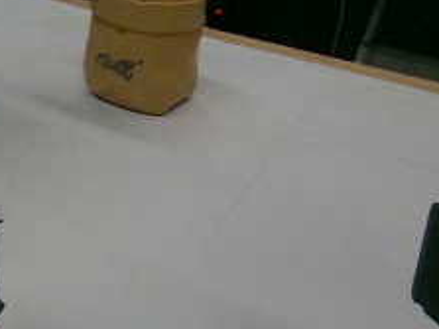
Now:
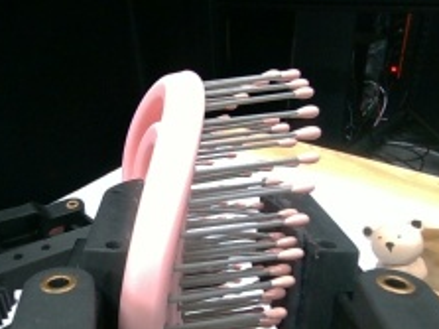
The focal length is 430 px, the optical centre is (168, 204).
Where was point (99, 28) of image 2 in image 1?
out of view
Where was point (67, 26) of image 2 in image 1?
out of view
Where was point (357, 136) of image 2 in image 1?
hidden
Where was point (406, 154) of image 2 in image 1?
hidden
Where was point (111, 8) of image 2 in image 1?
out of view
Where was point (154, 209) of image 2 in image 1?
out of view
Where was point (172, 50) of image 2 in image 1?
out of view
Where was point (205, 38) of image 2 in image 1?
out of view
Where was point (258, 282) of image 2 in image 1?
out of view
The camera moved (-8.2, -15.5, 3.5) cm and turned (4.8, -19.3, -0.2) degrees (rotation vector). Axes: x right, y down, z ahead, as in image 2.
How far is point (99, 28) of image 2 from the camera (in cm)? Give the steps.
Match in image 1: out of view, so can't triangulate
Estimated depth ≈ 124.7 cm
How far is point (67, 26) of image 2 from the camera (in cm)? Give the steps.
Match in image 1: out of view, so can't triangulate
Estimated depth ≈ 116.9 cm
